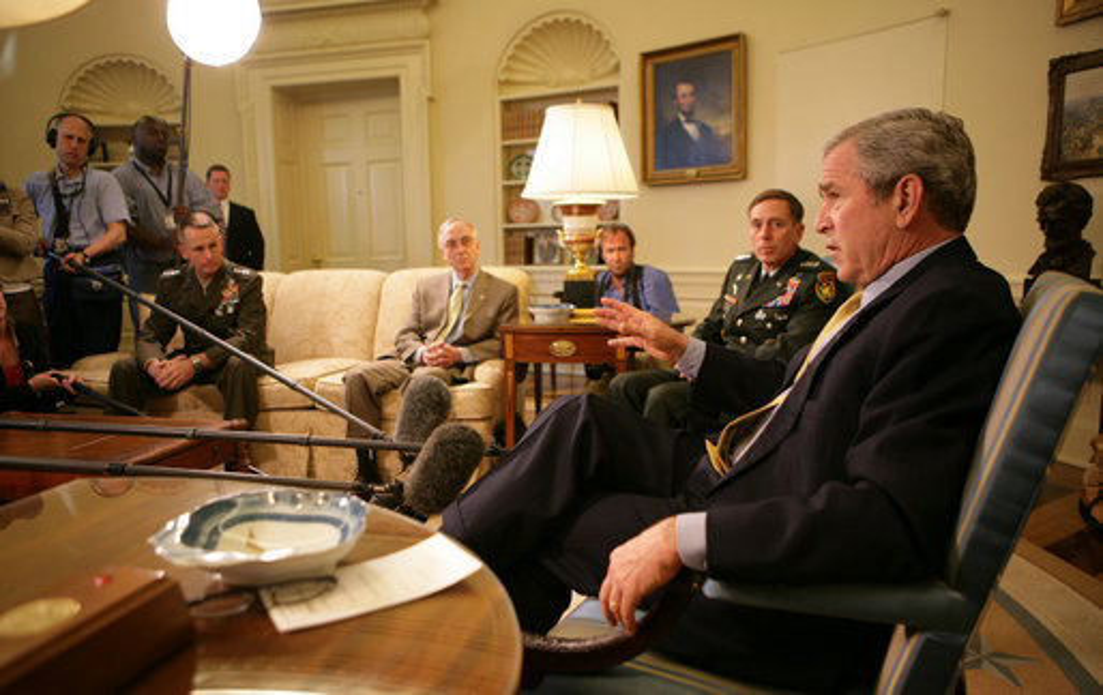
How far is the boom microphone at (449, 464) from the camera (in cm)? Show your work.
Edges: (469, 426), (414, 515)
Real size across the view ≈ 18.3 cm
Apparent size = √((469 - 414)² + (515 - 426)²) = 105 px
Focal length ≈ 680 px
Depth = focal length × real size / apparent size = 680 × 18.3 / 105 = 118.5 cm
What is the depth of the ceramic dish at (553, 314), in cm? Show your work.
Edges: (529, 315), (572, 313)
Real size across the view ≈ 16.3 cm
Apparent size = √((572 - 529)² + (315 - 313)²) = 43 px
Depth = focal length × real size / apparent size = 680 × 16.3 / 43 = 257.8 cm
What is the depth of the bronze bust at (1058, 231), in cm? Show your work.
Edges: (1062, 181), (1062, 273)
Real size across the view ≈ 34.8 cm
Apparent size = 273 - 181 = 92 px
Depth = focal length × real size / apparent size = 680 × 34.8 / 92 = 257.2 cm
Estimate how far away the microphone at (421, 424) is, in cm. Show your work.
Edges: (421, 373), (403, 471)
Real size across the view ≈ 20.6 cm
Apparent size = √((421 - 403)² + (471 - 373)²) = 100 px
Depth = focal length × real size / apparent size = 680 × 20.6 / 100 = 140.1 cm
